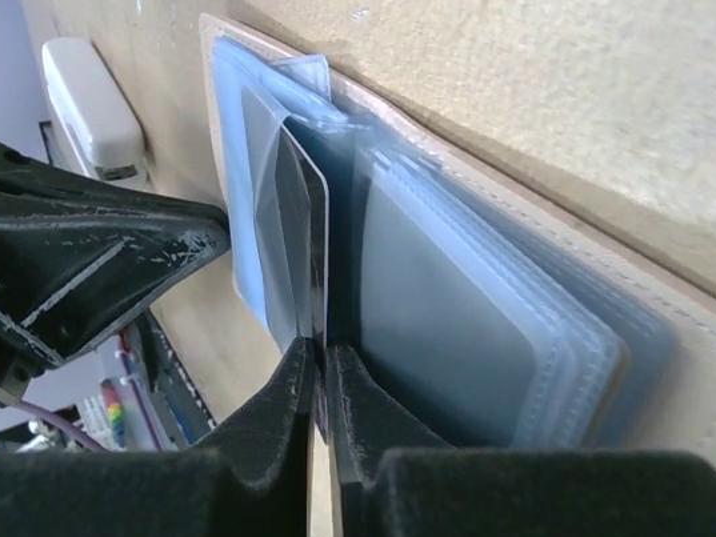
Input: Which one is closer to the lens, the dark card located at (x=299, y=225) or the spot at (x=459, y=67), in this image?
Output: the spot at (x=459, y=67)
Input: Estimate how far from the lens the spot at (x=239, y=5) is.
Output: 161 millimeters
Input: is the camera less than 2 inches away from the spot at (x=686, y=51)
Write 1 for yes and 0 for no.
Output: 0
